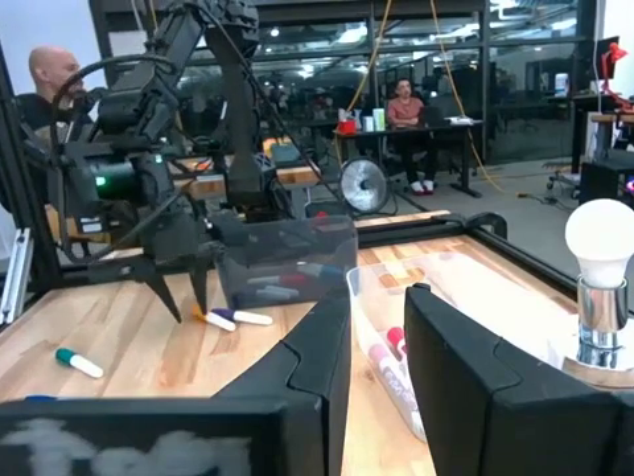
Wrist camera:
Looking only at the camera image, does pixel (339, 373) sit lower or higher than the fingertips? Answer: Pixel (339, 373) is lower in the camera image.
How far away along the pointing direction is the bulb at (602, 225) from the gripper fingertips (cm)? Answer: 24.2 centimetres from the fingertips.
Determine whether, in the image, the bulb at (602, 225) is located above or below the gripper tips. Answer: In the image, the bulb at (602, 225) is above the gripper tips.
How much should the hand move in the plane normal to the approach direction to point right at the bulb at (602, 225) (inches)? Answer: It's 8.1 inches to the right and 2.5 inches down in the gripper's frame.
